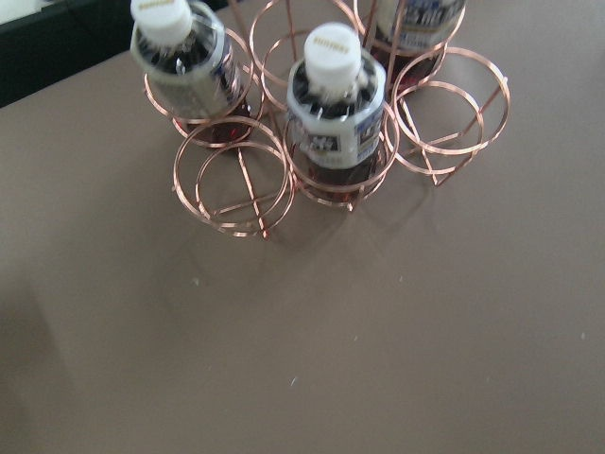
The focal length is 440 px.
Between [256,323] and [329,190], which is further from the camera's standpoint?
[256,323]

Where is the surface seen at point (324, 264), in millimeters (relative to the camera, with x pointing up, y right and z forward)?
(-33, 21, 423)

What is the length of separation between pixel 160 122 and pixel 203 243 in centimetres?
13.8

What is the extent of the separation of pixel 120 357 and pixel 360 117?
1.008 feet

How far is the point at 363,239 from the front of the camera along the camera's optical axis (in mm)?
428

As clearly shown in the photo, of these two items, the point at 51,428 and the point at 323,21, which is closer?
the point at 51,428

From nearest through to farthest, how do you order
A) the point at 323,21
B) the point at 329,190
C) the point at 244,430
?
1. the point at 329,190
2. the point at 244,430
3. the point at 323,21

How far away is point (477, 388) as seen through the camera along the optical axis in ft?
1.304

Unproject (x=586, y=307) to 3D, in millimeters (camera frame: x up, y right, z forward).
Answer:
(-73, 266, 411)

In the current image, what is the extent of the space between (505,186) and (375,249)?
0.145 m

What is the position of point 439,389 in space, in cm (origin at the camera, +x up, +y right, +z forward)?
(-14.4, 12.3, 39.8)

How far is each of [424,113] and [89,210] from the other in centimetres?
35.4

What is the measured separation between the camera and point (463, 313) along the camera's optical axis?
1.350 feet

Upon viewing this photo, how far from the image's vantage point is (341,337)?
0.409 m

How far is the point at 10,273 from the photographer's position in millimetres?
426

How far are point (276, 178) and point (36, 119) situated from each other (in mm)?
261

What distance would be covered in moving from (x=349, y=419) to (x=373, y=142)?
0.244 m

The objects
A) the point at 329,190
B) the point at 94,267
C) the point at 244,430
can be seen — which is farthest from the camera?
the point at 94,267

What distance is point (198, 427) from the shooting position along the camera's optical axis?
0.394 metres

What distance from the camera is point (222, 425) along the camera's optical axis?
1.294ft

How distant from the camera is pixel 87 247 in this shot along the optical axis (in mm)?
430

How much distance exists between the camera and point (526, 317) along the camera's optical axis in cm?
41.0
